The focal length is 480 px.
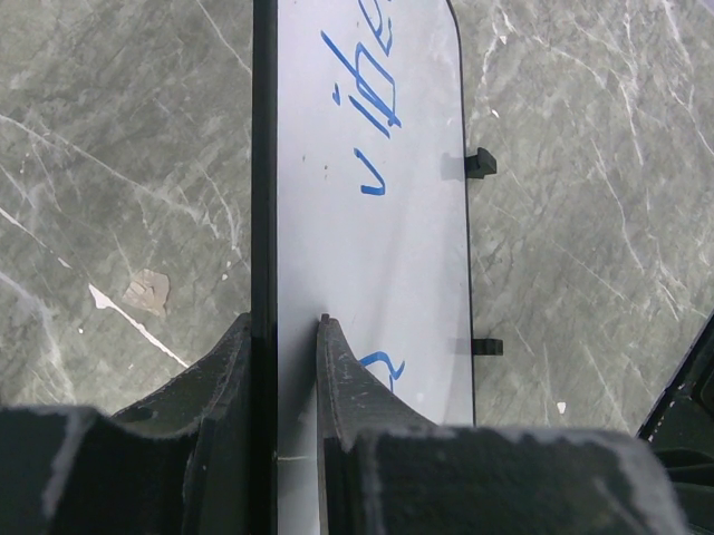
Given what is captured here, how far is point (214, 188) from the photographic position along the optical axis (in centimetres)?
37.0

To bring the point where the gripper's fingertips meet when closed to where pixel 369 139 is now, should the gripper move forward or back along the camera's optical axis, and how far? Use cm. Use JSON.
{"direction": "forward", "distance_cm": 5.1}

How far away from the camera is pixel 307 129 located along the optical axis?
147 millimetres

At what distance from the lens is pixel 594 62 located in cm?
48.4

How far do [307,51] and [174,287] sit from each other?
0.251 metres

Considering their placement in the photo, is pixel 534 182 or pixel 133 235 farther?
pixel 534 182

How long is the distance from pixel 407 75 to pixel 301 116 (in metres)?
0.135

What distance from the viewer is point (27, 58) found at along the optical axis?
0.343 m

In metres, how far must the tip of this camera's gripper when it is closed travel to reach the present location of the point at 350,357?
0.041

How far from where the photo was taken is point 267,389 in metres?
0.088

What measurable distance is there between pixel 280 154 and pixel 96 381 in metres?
0.284

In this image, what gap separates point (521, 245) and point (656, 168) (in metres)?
0.169

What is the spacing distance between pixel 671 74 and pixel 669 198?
0.422 feet

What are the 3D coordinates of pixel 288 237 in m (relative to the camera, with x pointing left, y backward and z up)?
(0.019, -0.132, 0.008)

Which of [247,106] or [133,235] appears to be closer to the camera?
[133,235]

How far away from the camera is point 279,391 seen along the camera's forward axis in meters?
0.088

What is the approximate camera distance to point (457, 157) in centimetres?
38.4

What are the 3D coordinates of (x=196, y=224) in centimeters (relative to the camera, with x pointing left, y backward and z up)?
(12.4, -36.3, 3.3)

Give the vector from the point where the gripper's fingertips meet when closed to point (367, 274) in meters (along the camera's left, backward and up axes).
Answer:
(-0.024, -0.038, 0.016)

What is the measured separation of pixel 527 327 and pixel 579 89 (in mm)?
233

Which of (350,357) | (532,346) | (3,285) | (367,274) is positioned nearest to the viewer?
(350,357)

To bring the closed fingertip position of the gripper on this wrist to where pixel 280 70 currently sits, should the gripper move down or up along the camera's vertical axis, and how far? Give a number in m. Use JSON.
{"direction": "up", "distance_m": 0.074}

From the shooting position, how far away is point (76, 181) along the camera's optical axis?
342mm

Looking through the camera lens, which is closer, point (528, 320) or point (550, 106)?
point (528, 320)

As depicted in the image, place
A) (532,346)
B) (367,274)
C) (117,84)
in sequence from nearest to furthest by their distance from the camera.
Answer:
(367,274), (117,84), (532,346)

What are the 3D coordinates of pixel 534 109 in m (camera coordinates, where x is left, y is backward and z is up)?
(-0.162, -0.459, 0.145)

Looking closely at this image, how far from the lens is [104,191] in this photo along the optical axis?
347mm
